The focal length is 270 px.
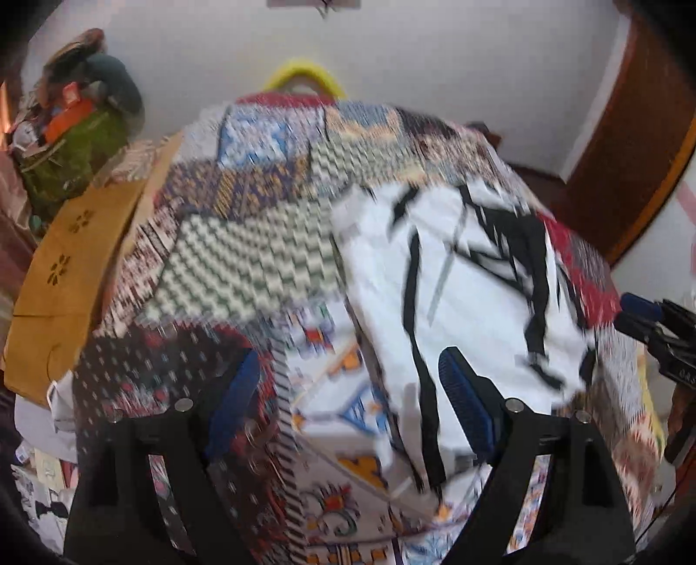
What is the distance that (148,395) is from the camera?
0.565ft

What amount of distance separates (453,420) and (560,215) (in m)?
1.986

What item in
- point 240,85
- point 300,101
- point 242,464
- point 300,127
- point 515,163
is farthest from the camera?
point 515,163

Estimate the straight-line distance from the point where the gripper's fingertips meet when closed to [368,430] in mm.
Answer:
82

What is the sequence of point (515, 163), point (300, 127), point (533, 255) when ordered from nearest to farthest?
point (533, 255) → point (300, 127) → point (515, 163)

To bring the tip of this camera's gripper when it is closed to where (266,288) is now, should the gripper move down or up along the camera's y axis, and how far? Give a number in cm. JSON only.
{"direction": "up", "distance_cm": 2.8}

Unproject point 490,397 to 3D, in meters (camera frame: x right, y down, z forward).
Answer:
(0.046, 0.038, 0.073)

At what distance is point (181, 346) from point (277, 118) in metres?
0.478

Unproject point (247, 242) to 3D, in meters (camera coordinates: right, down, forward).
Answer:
(-0.137, -0.053, 0.341)

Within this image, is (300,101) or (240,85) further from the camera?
(240,85)

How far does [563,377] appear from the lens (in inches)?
7.63

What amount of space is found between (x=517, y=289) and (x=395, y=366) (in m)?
0.145

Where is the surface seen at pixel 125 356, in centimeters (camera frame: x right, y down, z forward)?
(-22.1, 7.4, 18.7)

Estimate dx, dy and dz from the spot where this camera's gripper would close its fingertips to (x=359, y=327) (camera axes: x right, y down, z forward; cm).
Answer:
(0.9, 0.3, 8.6)

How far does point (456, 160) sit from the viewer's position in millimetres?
496

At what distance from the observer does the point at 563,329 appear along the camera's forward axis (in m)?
0.215

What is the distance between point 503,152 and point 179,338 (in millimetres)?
2040

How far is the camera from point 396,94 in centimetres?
113.6

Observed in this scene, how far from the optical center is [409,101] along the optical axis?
1175mm

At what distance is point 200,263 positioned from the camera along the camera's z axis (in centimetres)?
32.0

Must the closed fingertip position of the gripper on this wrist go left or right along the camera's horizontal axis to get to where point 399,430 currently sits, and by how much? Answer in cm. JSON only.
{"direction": "right", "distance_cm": 3.5}

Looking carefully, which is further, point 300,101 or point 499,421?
point 300,101

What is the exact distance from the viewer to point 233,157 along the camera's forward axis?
16.73 inches

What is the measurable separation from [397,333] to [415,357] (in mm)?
23

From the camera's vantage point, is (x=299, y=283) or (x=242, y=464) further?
(x=299, y=283)

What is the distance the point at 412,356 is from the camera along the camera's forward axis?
0.635ft

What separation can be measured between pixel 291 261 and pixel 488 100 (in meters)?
1.652
